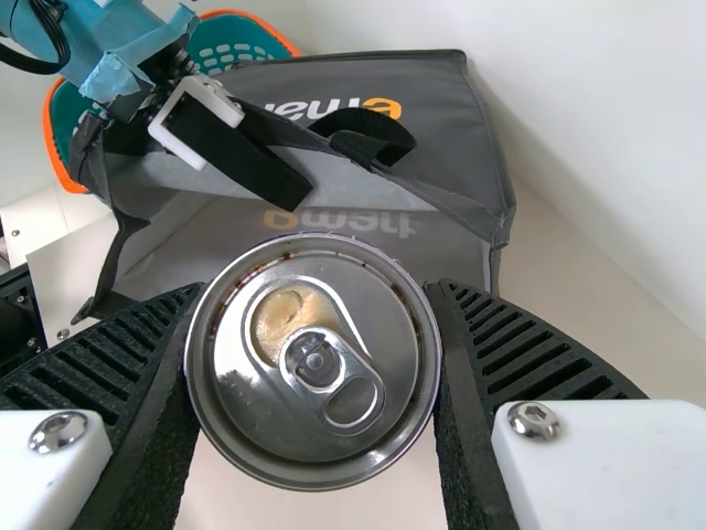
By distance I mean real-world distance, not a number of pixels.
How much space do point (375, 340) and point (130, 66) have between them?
15.8cm

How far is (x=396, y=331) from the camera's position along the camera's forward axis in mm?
93

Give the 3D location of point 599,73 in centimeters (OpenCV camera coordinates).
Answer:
(22.0, -17.1, 38.4)

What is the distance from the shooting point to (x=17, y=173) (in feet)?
2.50

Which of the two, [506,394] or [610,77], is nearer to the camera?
[506,394]

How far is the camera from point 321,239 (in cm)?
9.5

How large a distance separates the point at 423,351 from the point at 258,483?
382mm

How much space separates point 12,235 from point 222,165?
0.76m

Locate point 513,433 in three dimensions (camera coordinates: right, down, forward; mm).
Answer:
(23, 25, 63)

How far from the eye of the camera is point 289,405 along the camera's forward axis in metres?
0.09

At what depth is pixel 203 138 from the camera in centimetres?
22.8

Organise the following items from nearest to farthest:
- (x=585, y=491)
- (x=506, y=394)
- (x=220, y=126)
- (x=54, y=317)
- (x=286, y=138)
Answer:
(x=585, y=491), (x=506, y=394), (x=220, y=126), (x=286, y=138), (x=54, y=317)

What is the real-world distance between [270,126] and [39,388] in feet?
0.70

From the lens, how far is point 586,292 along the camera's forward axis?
473 millimetres

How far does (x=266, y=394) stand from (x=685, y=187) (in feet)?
1.39

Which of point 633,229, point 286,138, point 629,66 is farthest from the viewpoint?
point 633,229

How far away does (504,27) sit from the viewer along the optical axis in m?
0.45

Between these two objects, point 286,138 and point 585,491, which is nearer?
point 585,491

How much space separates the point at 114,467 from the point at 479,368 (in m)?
0.06

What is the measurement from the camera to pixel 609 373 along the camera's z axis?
0.08 m

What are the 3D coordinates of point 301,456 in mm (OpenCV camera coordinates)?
(-11, 40, 90)

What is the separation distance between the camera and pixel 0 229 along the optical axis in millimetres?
783
